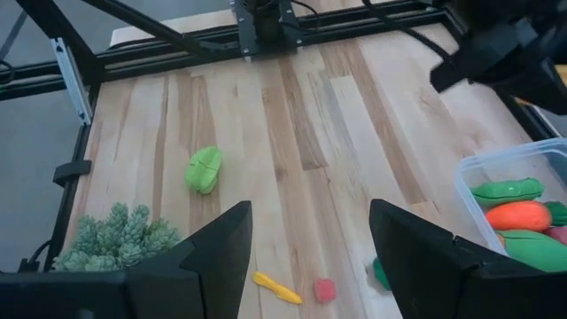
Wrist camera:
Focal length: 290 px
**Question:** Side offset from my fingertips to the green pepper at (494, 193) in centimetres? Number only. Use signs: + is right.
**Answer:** 26.5

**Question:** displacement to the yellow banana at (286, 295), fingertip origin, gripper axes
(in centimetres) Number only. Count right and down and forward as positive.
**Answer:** -0.9, 22.1, 17.5

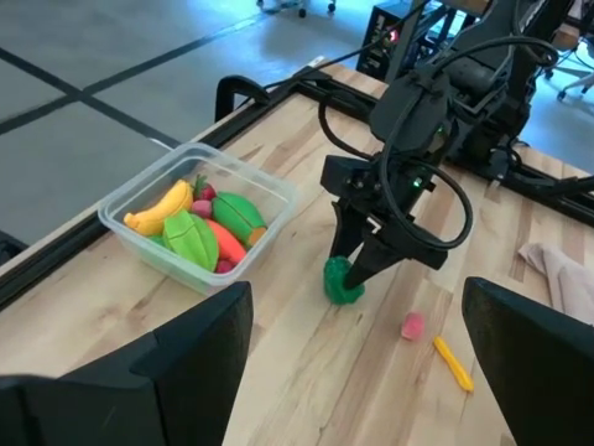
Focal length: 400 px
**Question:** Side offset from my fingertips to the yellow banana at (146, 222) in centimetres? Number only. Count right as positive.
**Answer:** -20.5

